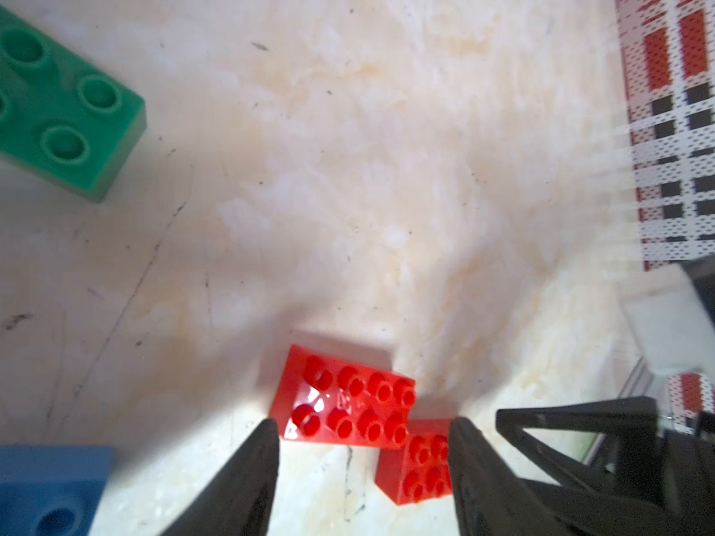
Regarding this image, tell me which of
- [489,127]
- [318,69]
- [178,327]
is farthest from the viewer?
[489,127]

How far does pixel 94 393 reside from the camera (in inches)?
3.85

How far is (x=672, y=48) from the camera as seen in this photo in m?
0.384

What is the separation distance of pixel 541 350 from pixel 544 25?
27.7 cm

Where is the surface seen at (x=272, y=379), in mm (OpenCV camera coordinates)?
(-36, 45, 130)

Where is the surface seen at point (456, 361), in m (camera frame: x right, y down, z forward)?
(0.063, 0.056, 0.193)

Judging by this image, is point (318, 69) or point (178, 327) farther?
point (318, 69)

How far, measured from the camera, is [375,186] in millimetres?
160

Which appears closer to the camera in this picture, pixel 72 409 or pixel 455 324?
pixel 72 409

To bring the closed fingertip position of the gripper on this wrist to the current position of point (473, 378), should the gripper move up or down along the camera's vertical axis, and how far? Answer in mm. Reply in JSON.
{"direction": "down", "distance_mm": 21}

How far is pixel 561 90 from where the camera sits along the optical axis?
0.288 m

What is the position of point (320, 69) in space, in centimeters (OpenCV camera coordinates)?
(-1.7, -8.8, 14.2)

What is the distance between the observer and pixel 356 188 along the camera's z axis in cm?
15.3

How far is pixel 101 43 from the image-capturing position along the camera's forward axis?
99mm

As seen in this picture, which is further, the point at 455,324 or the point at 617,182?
the point at 617,182

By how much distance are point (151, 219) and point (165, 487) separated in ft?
0.293

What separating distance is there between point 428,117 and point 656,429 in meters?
0.195

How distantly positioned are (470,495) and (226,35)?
16.9cm

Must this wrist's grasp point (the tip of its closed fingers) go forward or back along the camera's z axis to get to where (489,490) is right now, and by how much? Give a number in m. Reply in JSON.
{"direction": "back", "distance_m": 0.030}

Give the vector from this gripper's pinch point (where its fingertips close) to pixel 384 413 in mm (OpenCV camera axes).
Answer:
(11, 13, 43)

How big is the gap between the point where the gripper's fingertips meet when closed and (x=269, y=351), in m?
0.054

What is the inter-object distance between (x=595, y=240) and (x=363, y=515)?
350 millimetres

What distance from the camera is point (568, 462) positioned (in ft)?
0.572

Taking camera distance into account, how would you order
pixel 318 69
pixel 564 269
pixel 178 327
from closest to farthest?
1. pixel 178 327
2. pixel 318 69
3. pixel 564 269

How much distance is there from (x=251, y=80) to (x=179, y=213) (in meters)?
0.060

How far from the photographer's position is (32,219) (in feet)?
0.298

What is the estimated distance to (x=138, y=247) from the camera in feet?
0.342
